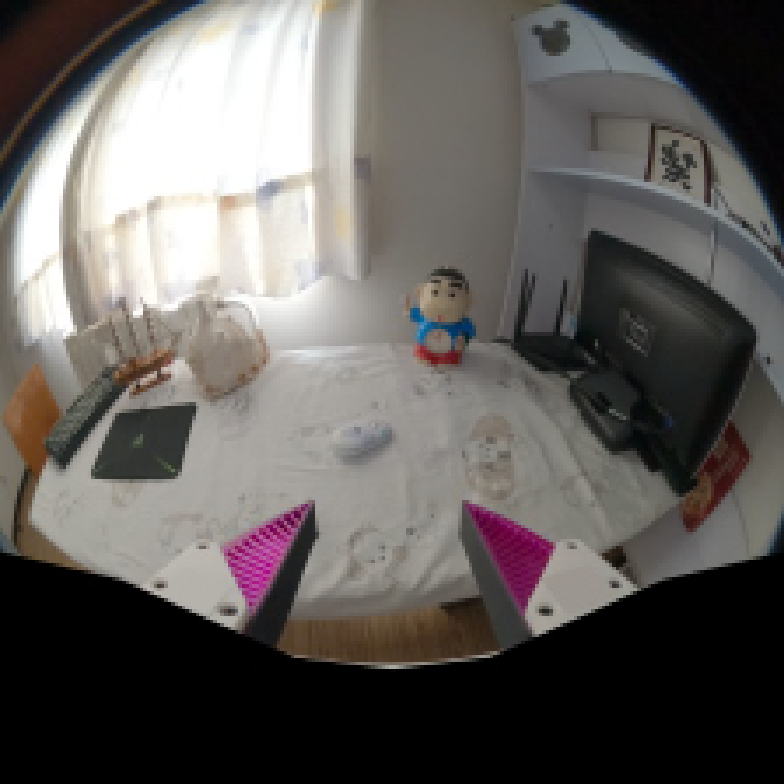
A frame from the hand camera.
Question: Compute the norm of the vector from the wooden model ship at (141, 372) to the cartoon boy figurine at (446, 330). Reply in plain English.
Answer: Measured in 3D, the distance from the wooden model ship at (141, 372) to the cartoon boy figurine at (446, 330) is 730 millimetres.

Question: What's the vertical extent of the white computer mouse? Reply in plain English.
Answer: As it sits, the white computer mouse is 22 millimetres tall.

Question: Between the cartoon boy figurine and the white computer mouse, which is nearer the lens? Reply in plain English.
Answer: From the camera's viewpoint, the closer of the white computer mouse and the cartoon boy figurine is the white computer mouse.

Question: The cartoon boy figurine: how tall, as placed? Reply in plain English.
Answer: The cartoon boy figurine rises 211 millimetres from the table.

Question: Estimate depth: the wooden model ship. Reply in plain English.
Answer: The wooden model ship lies at roughly 542 millimetres from the camera.

